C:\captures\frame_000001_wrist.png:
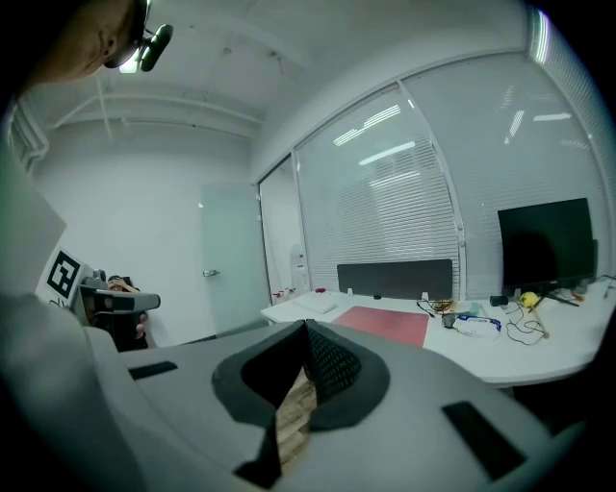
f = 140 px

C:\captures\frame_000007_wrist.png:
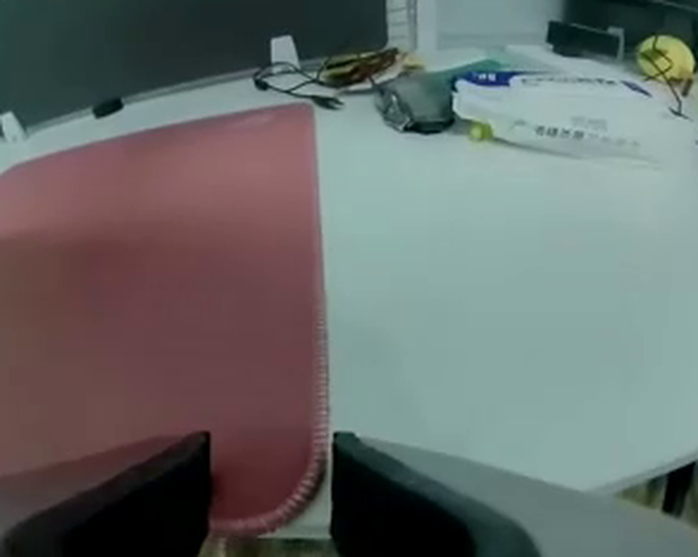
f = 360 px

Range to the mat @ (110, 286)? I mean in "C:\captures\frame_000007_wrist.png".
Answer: 0.15 meters
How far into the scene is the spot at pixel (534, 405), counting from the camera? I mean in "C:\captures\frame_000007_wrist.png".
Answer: 0.13 meters
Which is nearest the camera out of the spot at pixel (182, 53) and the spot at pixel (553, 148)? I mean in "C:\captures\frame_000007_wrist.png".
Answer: the spot at pixel (553, 148)
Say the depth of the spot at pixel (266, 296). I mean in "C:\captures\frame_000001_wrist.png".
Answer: 2.03 meters
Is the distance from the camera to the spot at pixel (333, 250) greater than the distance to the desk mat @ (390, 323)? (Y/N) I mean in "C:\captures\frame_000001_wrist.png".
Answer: Y
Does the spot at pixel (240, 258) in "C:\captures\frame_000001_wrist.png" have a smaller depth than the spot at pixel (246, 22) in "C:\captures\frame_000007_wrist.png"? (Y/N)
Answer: N
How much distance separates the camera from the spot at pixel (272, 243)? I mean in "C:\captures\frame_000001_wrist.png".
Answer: 2.25 meters
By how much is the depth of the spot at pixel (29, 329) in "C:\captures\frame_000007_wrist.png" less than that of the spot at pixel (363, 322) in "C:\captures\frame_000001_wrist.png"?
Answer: 0.52 meters
